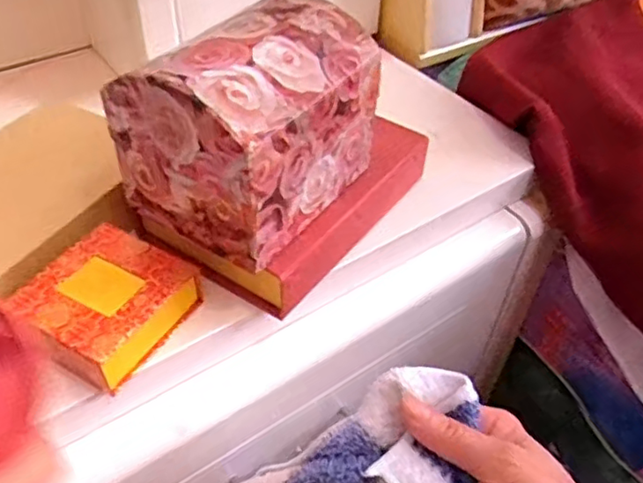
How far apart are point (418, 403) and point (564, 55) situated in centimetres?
44.3

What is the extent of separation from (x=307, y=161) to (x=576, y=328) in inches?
13.59

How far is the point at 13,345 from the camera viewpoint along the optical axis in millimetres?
238

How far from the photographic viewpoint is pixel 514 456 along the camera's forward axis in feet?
0.941

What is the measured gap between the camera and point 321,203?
36.4 cm

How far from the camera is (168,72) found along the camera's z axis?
0.284 metres

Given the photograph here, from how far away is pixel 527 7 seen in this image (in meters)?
0.620

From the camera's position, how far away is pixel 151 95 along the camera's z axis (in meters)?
0.287

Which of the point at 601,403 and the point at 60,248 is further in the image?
the point at 601,403

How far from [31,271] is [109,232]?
4.9cm

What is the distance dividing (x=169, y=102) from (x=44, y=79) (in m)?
0.340

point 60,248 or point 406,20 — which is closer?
point 60,248

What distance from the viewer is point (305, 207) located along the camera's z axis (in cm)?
34.8

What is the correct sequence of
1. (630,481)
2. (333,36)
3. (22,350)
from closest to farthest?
1. (22,350)
2. (333,36)
3. (630,481)

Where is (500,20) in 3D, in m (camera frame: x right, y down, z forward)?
(0.178, -0.219, 0.620)

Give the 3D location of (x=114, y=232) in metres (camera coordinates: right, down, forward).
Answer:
(-0.124, -0.005, 0.364)

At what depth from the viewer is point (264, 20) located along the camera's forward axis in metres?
0.330

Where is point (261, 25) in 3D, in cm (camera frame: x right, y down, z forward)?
(-3.2, -11.4, 32.6)

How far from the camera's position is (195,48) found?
0.994 ft

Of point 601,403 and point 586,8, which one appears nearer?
point 601,403

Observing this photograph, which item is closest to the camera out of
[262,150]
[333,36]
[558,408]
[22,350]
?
[22,350]

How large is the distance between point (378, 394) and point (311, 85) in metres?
0.161

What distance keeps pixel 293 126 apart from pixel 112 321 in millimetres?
137
